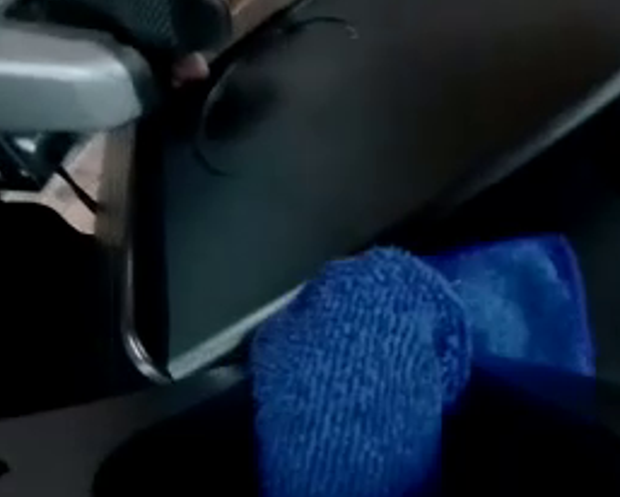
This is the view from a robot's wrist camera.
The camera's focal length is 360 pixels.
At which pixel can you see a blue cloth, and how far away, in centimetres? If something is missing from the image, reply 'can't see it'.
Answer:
(353,389), 7 cm
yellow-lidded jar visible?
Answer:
no
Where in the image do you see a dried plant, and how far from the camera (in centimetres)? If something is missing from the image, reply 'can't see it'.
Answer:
can't see it
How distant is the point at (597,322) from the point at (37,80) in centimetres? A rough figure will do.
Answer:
21 cm
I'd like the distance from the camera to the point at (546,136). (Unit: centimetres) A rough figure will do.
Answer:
7 cm
